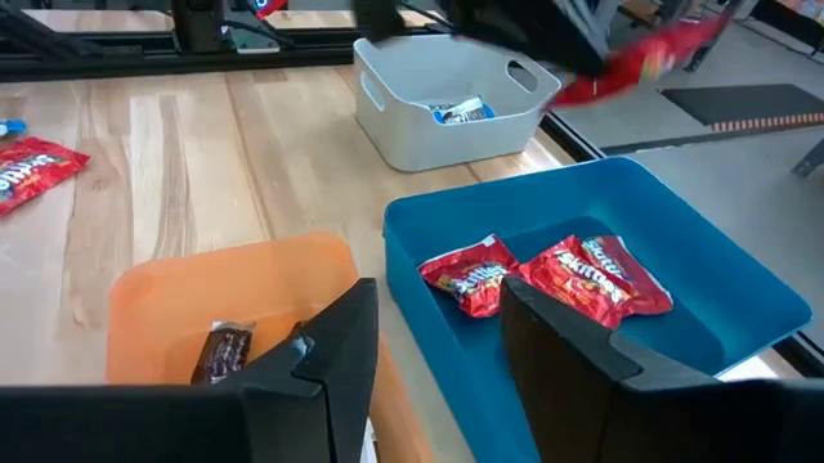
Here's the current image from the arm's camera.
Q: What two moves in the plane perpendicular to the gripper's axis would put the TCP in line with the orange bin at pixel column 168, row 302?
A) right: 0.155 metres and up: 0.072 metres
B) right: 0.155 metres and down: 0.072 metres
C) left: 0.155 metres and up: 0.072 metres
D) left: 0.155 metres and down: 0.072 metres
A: D)
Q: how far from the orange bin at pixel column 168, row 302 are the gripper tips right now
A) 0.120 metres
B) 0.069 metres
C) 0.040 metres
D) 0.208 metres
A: D)
